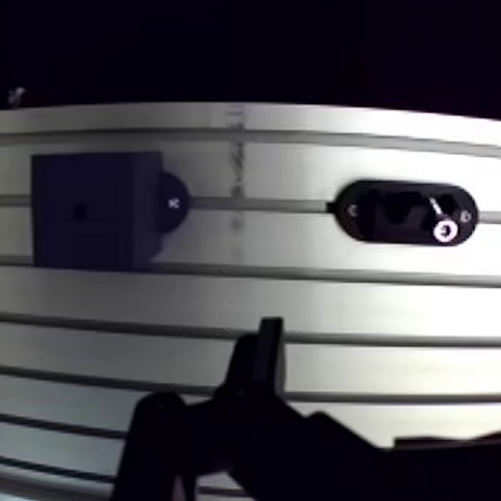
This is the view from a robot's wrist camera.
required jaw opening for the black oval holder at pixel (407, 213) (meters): 0.05
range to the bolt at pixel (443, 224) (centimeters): 34
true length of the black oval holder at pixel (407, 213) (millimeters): 109
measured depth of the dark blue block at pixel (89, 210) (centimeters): 31
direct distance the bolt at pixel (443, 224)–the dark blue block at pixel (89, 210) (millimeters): 227
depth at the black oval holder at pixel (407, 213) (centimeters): 35
